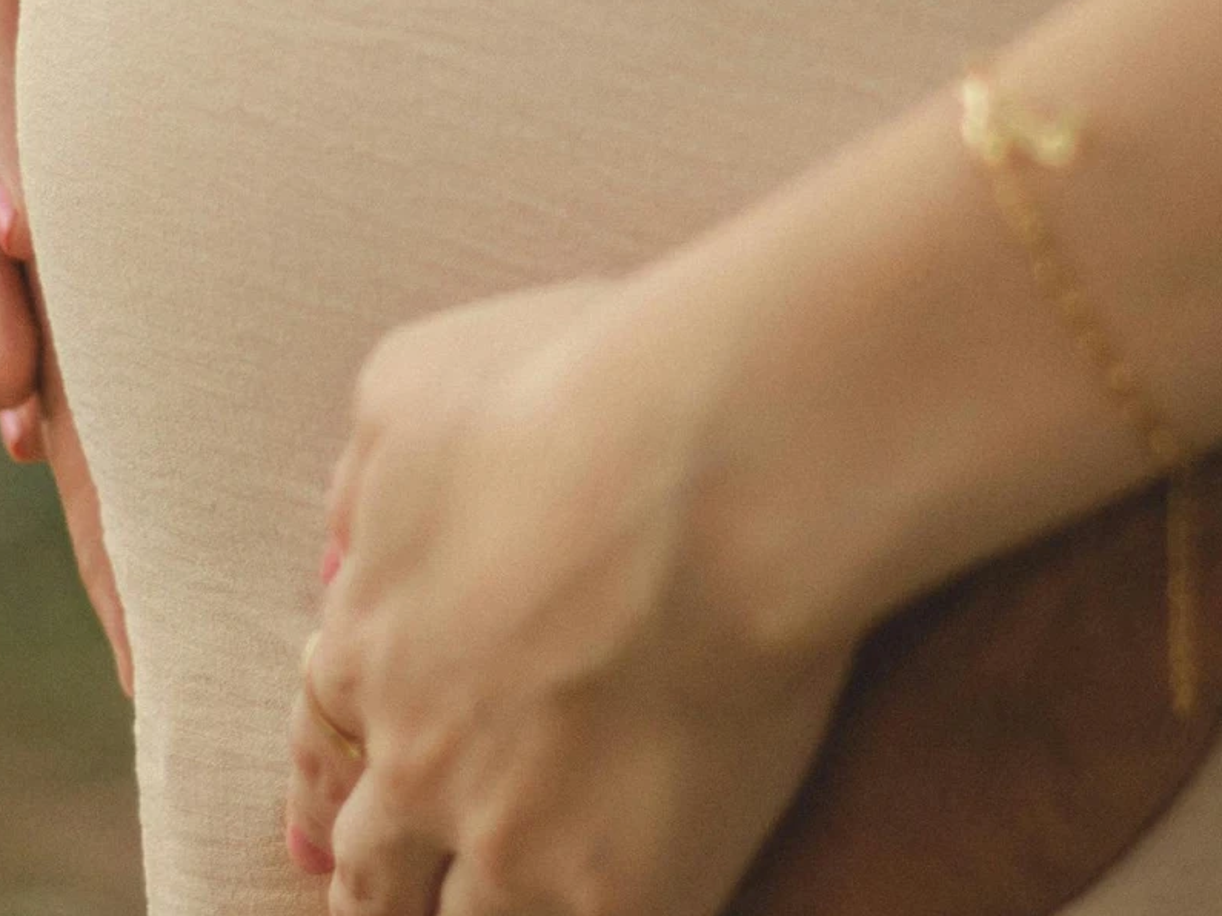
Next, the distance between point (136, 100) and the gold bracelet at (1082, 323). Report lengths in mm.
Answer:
205
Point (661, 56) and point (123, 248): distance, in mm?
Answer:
118
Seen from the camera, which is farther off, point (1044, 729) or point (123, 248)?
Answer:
point (123, 248)
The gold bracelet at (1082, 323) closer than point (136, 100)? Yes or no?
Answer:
yes
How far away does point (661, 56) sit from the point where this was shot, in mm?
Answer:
780
